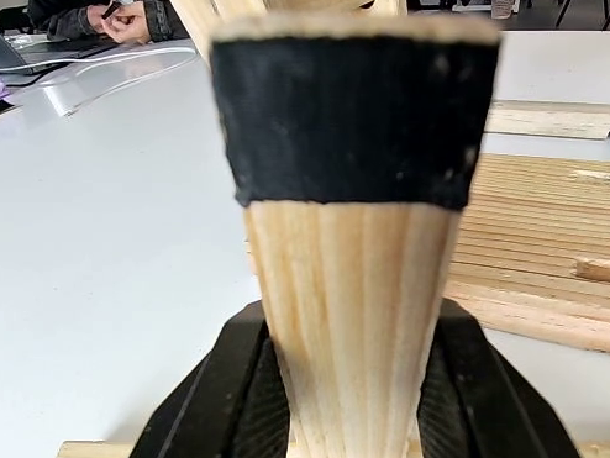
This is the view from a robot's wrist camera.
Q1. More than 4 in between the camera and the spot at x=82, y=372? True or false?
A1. True

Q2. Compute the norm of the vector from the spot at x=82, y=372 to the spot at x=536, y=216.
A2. 23.2 cm

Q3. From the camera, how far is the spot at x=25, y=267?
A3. 24.6 cm

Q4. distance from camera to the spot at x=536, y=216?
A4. 18.6 cm

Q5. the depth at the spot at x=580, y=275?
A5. 15.6 cm

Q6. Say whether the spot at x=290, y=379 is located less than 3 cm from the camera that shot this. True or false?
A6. False

